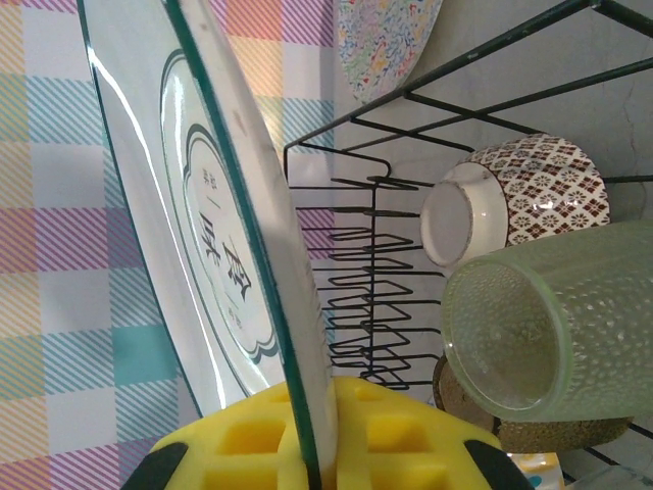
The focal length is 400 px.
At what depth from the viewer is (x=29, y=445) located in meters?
0.558

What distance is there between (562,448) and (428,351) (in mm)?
211

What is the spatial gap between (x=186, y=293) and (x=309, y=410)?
0.532 ft

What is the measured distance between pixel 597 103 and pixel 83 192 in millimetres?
595

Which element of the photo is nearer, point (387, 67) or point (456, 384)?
point (456, 384)

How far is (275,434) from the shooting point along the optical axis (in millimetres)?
70

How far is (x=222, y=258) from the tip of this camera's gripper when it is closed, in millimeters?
68

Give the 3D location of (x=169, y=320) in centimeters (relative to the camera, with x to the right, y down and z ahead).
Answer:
(-8.1, 3.9, 21.3)

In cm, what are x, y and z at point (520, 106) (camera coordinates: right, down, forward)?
(14.8, -10.3, 29.3)

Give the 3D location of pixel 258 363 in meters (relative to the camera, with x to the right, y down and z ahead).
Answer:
(-0.022, 0.042, 0.143)

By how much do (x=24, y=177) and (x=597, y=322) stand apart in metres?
0.648

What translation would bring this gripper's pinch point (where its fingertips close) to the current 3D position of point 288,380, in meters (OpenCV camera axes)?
(-0.005, -0.017, -0.037)

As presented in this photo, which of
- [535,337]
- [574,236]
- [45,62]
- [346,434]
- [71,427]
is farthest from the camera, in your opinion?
[71,427]

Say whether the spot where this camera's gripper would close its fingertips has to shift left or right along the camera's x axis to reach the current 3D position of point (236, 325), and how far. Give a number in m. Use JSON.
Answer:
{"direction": "left", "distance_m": 0.033}

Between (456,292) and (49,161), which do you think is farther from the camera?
(49,161)

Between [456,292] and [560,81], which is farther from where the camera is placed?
[560,81]

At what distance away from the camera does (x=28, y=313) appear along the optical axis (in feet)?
1.794

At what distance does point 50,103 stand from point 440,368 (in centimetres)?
59.9

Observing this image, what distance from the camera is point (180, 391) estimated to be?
621 millimetres

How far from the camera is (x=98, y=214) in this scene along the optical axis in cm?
56.7

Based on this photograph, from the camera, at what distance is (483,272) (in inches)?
5.60

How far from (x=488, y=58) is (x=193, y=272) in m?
0.287

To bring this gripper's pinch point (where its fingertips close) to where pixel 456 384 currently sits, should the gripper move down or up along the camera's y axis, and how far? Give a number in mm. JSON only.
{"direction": "down", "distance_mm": 37}

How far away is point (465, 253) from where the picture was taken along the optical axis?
225 mm

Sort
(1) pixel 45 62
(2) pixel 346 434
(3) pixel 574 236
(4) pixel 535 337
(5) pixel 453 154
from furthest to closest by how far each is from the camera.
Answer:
(1) pixel 45 62 → (5) pixel 453 154 → (3) pixel 574 236 → (4) pixel 535 337 → (2) pixel 346 434

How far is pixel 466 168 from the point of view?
23.8 centimetres

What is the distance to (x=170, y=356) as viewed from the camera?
61.3 centimetres
